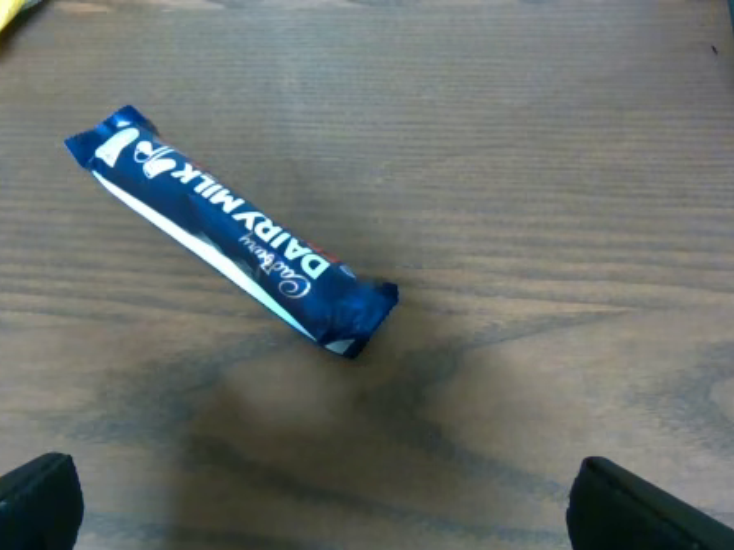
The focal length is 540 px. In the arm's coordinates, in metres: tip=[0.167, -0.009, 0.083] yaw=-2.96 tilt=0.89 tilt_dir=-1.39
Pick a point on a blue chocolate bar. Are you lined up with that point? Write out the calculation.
Blue chocolate bar: at (337, 306)
Spot straight below the gripper: (316, 513)
Offset right in the picture ≈ 0.007 m
Offset up in the picture ≈ 0.068 m
Picture right, in the arm's axes = (cos(yaw), sin(yaw)) = (cos(-2.96), sin(-2.96)) = (-0.984, -0.181)
Picture up, in the arm's axes = (-sin(yaw), cos(yaw)) = (0.181, -0.984)
Move = offset right × picture right + offset up × picture up = 0.007 × (-0.984, -0.181) + 0.068 × (0.181, -0.984) = (0.005, -0.068) m
Goal = tip + move = (0.167, -0.009) + (0.005, -0.068) = (0.172, -0.077) m
Length of the move = √(0.005² + (-0.068)²) = 0.068 m
Lined up (within 0.02 m)? 0.068 ≥ 0.02, so no
